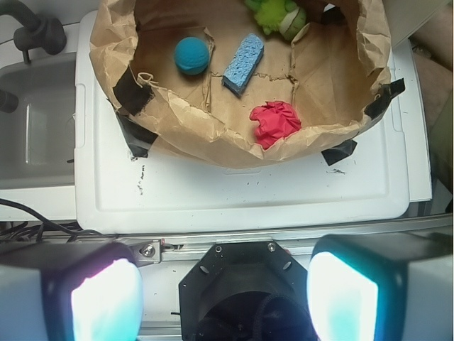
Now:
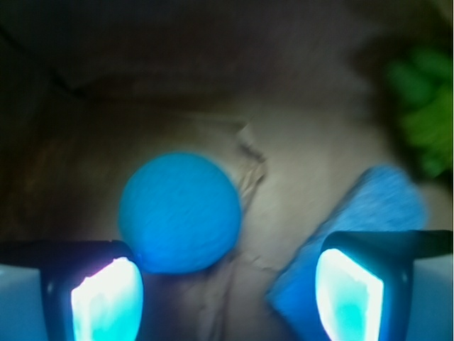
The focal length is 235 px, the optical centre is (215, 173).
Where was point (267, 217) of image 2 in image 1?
[218, 59]
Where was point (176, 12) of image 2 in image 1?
out of view
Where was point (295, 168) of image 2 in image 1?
[224, 42]
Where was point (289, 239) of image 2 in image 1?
[226, 65]
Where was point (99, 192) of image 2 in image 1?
[156, 65]
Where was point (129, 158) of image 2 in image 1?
[164, 50]
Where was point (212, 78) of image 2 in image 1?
[189, 15]
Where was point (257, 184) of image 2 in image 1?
[212, 50]
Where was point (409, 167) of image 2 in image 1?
[263, 34]
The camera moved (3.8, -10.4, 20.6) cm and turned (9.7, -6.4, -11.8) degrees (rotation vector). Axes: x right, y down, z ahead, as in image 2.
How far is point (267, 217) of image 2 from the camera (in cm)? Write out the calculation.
In image 1: (218, 59)
Lens distortion: small
Without the rotation = (218, 59) rotated by (-9.7, 6.4, 11.8) degrees = (261, 109)
Disparity in y = 109 - 217 = -108 px
Pixels from centre = 109 - 173 = -64 px
Depth = (focal length · move down - pixels from centre · move ahead) / disparity = (235 · (-10.4) - (-64) · 20.6) / (-108) = (-2444 - (-1318.4)) / (-108) = -1125.6 / (-108) = 10.4 cm
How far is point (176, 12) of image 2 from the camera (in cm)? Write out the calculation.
In image 1: out of view, so can't triangulate
Estimated depth ≈ 7.9 cm
